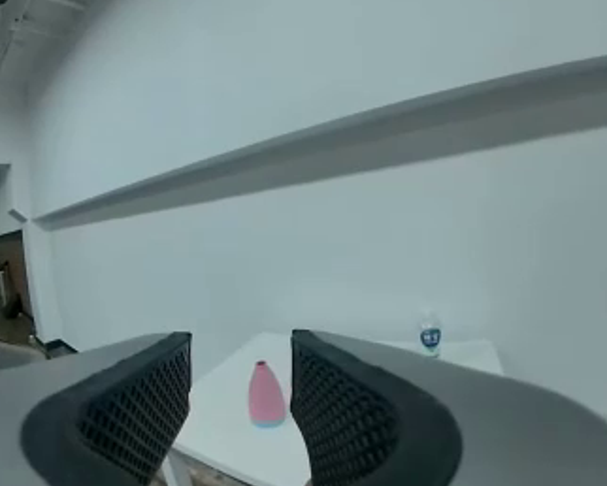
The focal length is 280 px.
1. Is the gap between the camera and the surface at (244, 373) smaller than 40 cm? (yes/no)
No
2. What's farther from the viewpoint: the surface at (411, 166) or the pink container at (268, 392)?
The surface at (411, 166)
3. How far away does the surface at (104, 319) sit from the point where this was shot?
190.0 cm
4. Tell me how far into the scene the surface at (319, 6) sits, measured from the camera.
77.4 cm
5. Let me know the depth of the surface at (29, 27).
127.6 cm
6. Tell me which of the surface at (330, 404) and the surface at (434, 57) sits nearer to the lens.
The surface at (330, 404)
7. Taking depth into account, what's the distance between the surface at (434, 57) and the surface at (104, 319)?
252.9 cm
